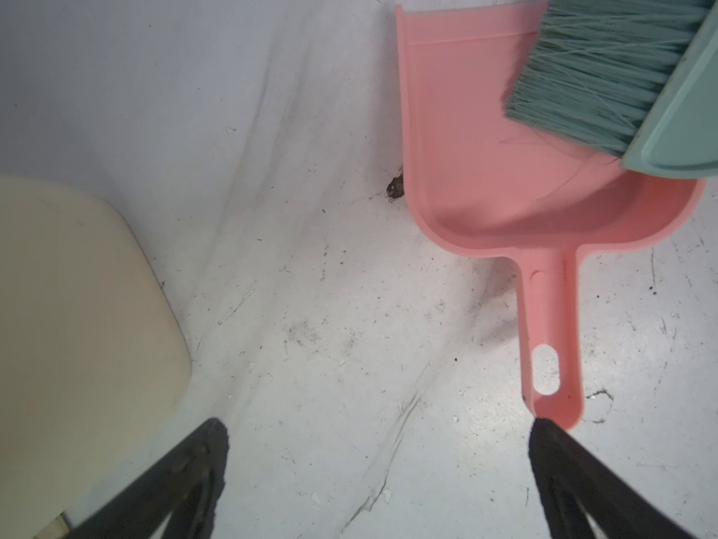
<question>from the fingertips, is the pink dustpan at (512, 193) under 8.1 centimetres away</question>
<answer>nope</answer>
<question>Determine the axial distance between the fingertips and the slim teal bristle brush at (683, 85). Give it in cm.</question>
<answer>7.7 centimetres</answer>
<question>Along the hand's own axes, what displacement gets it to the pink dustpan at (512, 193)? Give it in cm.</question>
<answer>8.0 centimetres to the right, 4.3 centimetres up and 11.5 centimetres forward</answer>
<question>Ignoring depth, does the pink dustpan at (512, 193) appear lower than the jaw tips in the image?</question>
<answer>nope</answer>
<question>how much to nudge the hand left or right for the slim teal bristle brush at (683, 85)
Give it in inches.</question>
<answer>4.9 inches to the right</answer>
